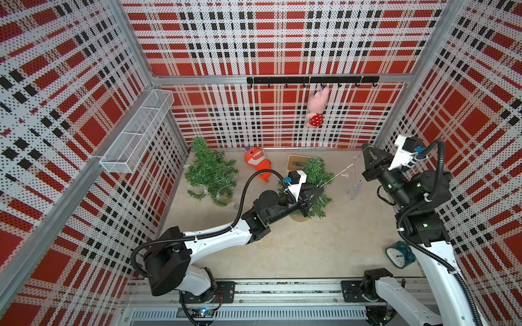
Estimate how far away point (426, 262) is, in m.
0.43
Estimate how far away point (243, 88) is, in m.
0.97
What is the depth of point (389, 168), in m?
0.51
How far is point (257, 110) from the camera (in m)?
1.08
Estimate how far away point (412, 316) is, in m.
0.49
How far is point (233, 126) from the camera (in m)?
1.17
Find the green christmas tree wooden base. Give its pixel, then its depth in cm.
(208, 163), 76.8 cm
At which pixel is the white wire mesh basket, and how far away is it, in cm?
(155, 109), 79.1 cm
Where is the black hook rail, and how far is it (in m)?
(356, 79), 0.900 m
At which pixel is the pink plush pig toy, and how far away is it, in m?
(317, 102), 0.925 m
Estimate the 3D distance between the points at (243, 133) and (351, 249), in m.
0.84
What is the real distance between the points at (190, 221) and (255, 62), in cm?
78.3
